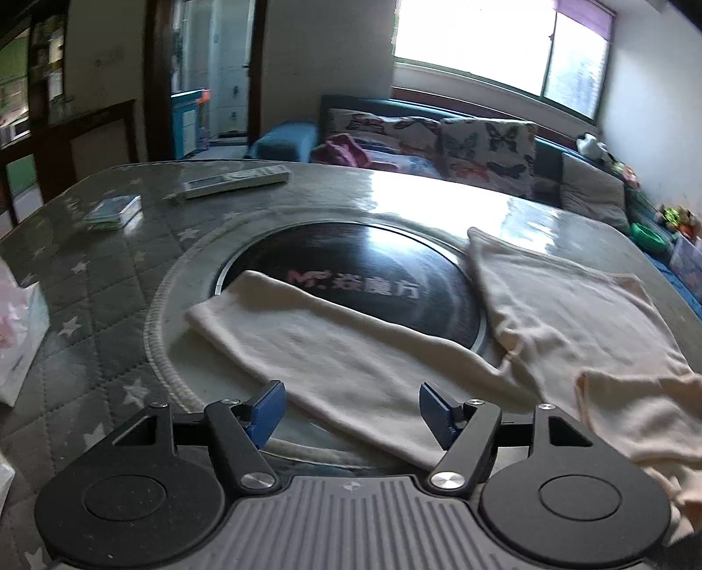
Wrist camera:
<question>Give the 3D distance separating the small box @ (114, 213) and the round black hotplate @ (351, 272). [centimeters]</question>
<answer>~28.5 cm</answer>
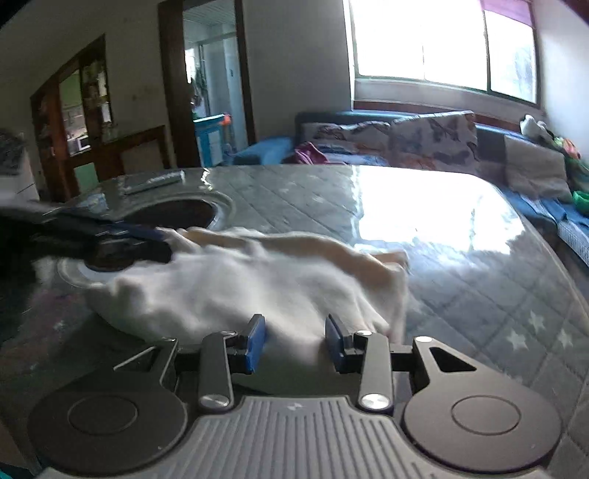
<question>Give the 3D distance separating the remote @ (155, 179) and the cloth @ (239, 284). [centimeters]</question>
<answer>~53.7 cm</answer>
